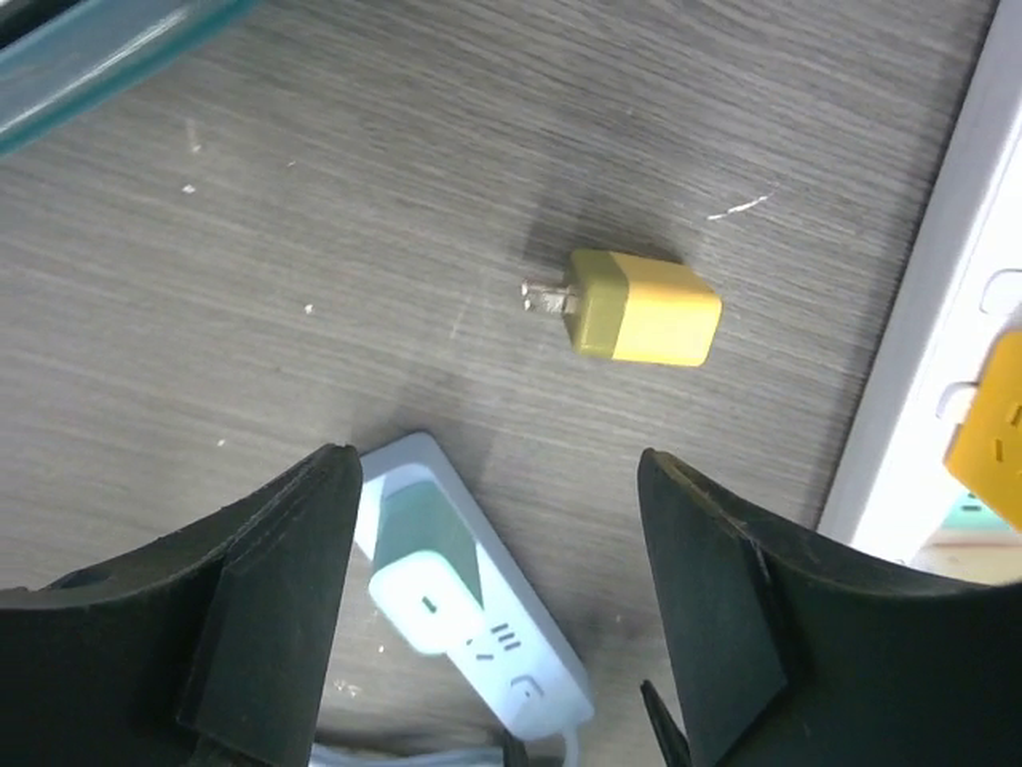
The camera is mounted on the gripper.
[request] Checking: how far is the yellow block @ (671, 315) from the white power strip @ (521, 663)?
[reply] 7 inches
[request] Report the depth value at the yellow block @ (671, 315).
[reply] 8 inches
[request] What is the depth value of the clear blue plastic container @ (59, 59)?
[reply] 5 inches
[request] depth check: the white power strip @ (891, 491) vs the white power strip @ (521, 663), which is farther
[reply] The white power strip @ (521, 663)
